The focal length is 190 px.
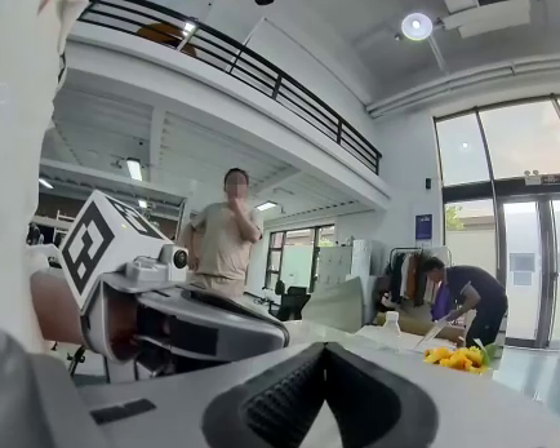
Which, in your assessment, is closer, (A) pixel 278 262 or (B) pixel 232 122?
(B) pixel 232 122

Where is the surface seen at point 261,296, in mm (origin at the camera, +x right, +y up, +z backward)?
(-732, -2572, -6787)

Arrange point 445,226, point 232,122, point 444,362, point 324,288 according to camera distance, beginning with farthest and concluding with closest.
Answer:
point 324,288
point 445,226
point 232,122
point 444,362

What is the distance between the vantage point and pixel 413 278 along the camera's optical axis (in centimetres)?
244.2

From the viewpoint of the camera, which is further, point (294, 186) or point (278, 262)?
point (278, 262)

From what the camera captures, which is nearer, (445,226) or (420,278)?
(420,278)

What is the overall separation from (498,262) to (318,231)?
4.385 m

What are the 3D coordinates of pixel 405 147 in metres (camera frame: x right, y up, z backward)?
(2.609, 1.729, -3.527)

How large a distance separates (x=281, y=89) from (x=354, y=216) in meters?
2.975

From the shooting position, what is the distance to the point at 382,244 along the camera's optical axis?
3.475 meters

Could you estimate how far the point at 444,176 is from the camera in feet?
9.482

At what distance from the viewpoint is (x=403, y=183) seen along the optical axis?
3.408 meters

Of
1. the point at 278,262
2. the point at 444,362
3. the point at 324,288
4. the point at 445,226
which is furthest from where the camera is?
the point at 278,262

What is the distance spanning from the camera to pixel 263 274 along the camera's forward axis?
6.866 metres

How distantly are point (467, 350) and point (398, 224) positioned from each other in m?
3.585

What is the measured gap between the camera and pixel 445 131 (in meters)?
2.997

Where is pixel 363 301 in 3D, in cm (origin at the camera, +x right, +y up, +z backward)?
(139.1, -132.3, -293.3)

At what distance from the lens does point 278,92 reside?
254.9 centimetres

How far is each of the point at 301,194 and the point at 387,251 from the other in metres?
2.244

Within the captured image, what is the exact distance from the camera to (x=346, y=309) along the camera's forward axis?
10.415 ft

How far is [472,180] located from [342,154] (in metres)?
2.488

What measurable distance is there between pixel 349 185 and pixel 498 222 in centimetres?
264.8

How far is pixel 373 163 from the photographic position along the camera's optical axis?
3879 mm
